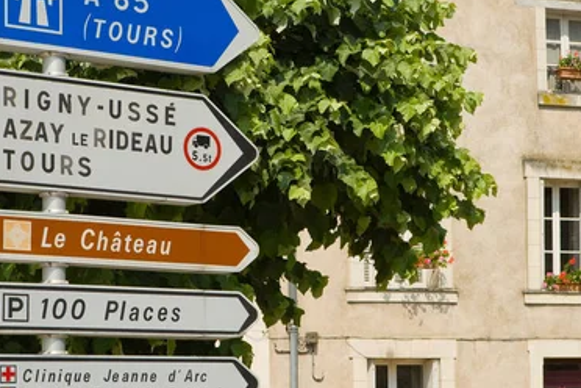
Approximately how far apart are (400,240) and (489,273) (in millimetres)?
10379

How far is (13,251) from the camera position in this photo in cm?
574

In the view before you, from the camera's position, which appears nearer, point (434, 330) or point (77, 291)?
point (77, 291)

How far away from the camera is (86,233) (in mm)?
5945

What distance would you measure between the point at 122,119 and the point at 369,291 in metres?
14.9

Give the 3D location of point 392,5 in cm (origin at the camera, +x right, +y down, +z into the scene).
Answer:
(67, -124, 1086)

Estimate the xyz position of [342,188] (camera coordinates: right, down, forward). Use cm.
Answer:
(34, -4, 1068)

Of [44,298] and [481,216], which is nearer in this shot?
[44,298]

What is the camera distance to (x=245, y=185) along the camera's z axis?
10326 millimetres

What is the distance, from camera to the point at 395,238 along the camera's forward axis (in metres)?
11.4

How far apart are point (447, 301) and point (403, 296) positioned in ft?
2.10

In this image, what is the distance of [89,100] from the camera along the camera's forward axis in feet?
19.8

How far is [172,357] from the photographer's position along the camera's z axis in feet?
20.2

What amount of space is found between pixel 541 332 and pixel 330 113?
1185cm

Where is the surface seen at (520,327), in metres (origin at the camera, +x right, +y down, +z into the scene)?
(3.03, 1.75, 21.68)

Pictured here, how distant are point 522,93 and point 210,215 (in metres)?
11.9

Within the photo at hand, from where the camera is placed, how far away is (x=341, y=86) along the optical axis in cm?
1077

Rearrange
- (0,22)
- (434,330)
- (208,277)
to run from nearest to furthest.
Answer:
1. (0,22)
2. (208,277)
3. (434,330)

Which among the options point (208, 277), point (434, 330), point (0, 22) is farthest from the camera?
point (434, 330)

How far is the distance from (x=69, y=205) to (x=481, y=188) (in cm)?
294

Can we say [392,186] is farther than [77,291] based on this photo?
Yes

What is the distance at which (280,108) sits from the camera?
10434 millimetres

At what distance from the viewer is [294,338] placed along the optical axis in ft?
67.0
